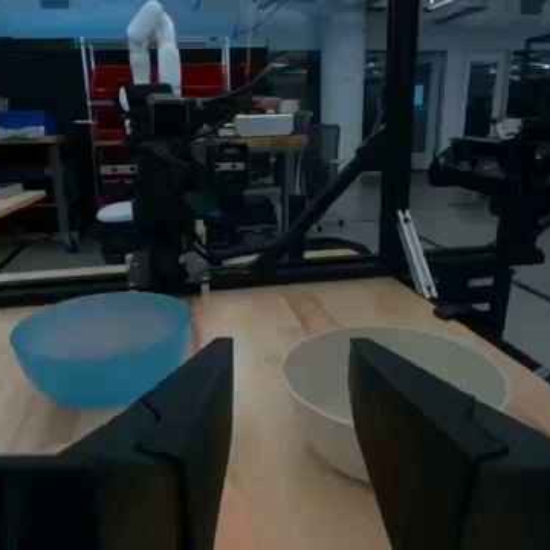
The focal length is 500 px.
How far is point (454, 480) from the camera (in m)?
0.063
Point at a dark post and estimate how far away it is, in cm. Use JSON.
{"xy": [396, 66], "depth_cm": 72.2}
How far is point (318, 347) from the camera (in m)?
0.452
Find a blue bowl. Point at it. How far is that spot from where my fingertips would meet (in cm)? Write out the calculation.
Where the fingertips would meet: at (301, 366), depth: about 11.0 cm
Blue bowl: at (118, 364), depth: about 40.4 cm
Forward = object depth - fingertip depth = 40.4 - 11.0 = 29.4 cm
Right of the fingertips: about -12.2 cm
Down from the fingertips: about 5.0 cm
Straight-line distance = sqrt(forward^2 + right^2 + down^2) = sqrt(29.4^2 + (-12.2)^2 + 5.0^2) = 32.2 cm
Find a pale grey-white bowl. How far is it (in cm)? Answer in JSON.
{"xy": [315, 367], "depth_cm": 44.7}
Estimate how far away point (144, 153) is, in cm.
56.9
